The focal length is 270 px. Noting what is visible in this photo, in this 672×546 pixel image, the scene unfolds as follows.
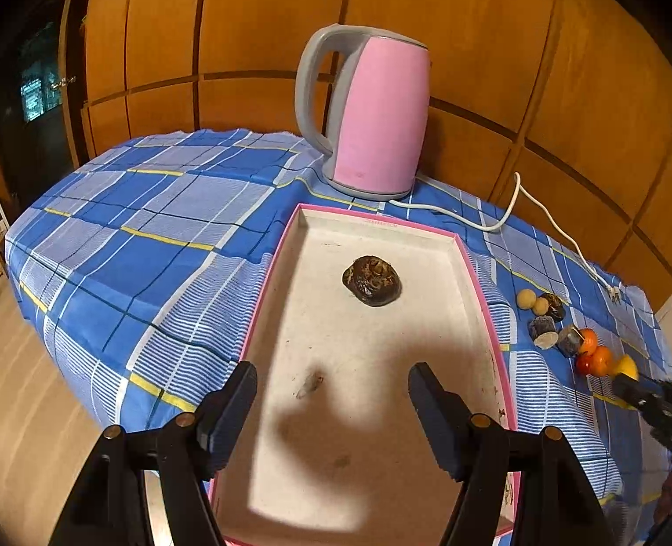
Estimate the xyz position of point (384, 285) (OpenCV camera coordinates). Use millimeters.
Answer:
(42, 10, 228)

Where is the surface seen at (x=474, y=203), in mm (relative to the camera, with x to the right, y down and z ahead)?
(262, -136, 457)

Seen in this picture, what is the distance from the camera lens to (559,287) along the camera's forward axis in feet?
1.090

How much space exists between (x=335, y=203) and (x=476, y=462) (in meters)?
0.344

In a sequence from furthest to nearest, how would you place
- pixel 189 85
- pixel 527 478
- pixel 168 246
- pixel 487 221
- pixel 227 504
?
pixel 189 85 > pixel 487 221 > pixel 168 246 > pixel 227 504 > pixel 527 478

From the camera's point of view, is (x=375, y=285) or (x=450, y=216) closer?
(x=375, y=285)

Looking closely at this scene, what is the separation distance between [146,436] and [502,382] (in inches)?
8.71

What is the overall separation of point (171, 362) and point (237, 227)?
7.08 inches

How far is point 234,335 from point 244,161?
360 mm

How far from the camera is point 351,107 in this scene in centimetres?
29.8

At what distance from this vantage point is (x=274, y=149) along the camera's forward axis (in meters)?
0.487

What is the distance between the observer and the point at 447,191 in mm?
459

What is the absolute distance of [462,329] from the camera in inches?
9.14

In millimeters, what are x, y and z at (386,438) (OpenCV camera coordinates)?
(34, 110, 154)

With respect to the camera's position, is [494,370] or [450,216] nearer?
[494,370]

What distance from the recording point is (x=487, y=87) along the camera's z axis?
355 mm

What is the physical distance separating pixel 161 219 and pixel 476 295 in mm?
383

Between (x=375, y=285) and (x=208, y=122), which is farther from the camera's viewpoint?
(x=208, y=122)

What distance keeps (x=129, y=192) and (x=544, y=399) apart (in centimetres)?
62.5

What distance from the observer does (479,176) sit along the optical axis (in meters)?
0.475

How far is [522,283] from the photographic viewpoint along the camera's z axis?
31.2 cm

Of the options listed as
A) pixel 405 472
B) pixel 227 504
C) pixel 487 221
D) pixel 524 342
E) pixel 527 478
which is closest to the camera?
pixel 527 478

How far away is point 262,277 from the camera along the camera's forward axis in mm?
246
